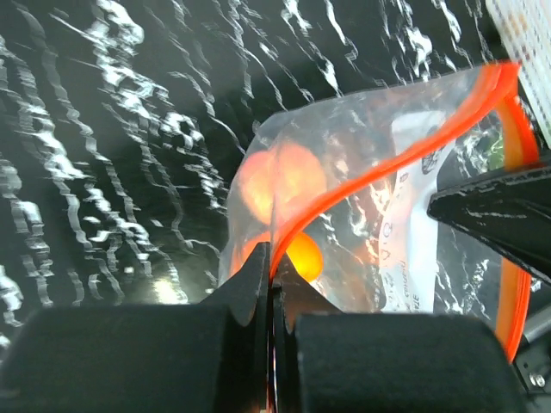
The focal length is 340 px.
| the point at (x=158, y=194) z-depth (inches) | 14.8 |
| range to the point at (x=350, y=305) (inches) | 15.6 |
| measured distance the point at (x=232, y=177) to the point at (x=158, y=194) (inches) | 3.3 |
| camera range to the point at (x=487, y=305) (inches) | 16.5 |
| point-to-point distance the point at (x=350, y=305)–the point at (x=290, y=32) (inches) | 13.1 |
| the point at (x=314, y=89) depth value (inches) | 15.8 |
